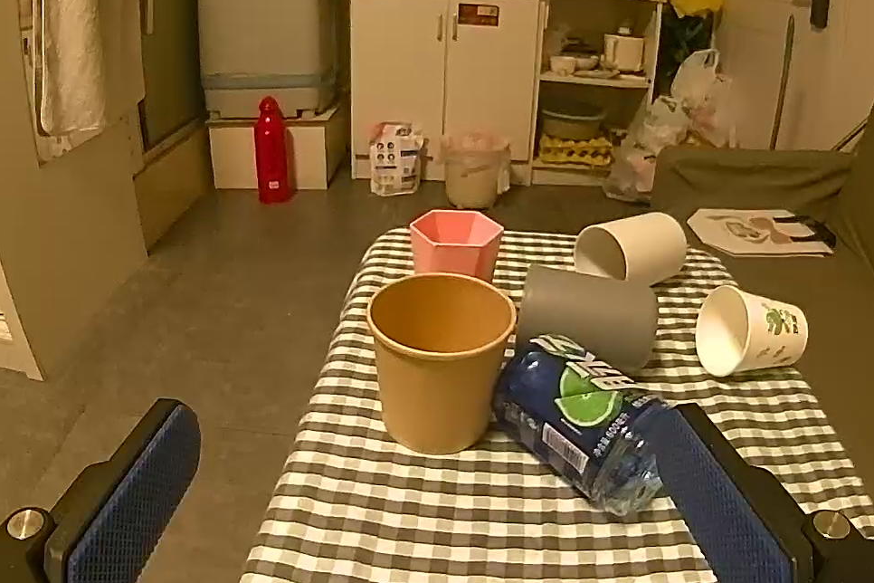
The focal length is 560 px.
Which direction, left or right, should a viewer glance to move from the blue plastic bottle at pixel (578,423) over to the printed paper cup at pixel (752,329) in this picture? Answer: Right
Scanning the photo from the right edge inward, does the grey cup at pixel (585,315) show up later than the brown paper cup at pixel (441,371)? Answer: No
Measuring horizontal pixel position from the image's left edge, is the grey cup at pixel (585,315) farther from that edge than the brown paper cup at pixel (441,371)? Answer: Yes
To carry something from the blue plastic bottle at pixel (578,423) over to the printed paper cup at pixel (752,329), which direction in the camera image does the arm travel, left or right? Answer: Right
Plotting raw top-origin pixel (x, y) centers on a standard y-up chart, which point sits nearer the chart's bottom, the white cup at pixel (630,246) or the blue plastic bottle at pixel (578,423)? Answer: The white cup
